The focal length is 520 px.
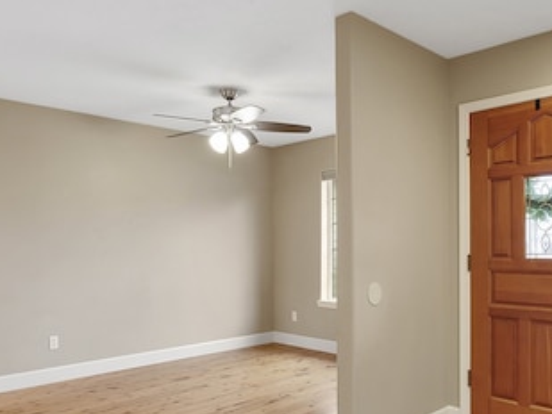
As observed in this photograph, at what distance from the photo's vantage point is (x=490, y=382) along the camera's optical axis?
3.34 meters

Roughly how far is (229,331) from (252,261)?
93 cm

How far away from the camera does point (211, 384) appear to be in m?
4.75

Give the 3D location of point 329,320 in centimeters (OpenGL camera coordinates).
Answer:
(66, -138, -618)

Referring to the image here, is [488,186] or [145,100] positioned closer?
[488,186]

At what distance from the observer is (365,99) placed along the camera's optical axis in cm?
308

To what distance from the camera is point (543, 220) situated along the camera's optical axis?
317 cm

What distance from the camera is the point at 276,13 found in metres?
3.10

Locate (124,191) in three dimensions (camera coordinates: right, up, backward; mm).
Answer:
(-1576, 140, -5553)

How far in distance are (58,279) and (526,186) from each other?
415 cm

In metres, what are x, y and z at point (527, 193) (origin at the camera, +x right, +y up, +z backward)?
(1.59, 0.08, -3.25)

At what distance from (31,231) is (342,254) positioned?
327 cm

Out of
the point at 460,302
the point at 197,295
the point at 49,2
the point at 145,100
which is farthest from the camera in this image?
the point at 197,295

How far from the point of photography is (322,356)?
19.5 feet

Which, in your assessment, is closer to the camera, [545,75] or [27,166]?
[545,75]

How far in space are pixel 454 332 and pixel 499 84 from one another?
5.53 ft

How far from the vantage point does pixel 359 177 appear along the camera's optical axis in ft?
9.86

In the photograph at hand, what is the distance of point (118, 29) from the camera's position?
332 centimetres

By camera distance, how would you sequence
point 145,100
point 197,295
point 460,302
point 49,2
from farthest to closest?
1. point 197,295
2. point 145,100
3. point 460,302
4. point 49,2

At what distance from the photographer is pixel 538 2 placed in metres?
2.87

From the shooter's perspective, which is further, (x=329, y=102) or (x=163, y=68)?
(x=329, y=102)

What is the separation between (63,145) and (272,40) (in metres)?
2.67

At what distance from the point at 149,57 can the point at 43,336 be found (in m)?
2.82
